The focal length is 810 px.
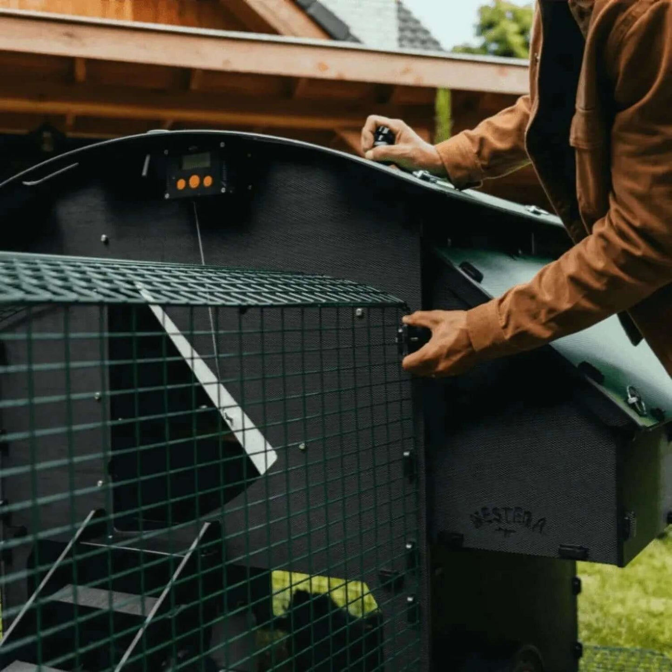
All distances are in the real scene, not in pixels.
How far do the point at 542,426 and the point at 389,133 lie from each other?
0.94 meters

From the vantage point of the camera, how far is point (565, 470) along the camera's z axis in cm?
168

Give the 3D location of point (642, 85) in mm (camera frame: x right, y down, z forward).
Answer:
(513, -419, 1362)

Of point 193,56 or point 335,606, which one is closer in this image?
point 335,606

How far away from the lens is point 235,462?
2.01 m

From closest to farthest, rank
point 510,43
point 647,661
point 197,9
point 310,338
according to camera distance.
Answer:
1. point 310,338
2. point 647,661
3. point 197,9
4. point 510,43

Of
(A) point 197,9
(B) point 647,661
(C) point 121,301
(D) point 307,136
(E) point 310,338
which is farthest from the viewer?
(A) point 197,9

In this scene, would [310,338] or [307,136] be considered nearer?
[310,338]

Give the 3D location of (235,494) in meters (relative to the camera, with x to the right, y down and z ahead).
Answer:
(-0.24, 0.38, 1.94)

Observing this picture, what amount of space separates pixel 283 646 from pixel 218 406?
115cm

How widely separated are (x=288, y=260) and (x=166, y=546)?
77 centimetres

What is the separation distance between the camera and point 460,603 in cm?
192

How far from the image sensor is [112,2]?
214 inches

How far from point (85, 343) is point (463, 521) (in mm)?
1140

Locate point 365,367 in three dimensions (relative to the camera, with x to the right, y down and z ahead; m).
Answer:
(0.07, 0.07, 1.79)

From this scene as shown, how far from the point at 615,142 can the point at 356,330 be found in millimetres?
689

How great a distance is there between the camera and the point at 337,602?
7.17 ft

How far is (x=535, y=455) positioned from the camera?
67.3 inches

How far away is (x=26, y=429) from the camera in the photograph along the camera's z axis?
2.30m

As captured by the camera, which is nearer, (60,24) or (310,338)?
(310,338)

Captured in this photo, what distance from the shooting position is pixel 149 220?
2088 millimetres

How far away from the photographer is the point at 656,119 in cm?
136

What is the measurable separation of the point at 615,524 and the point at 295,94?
317 centimetres
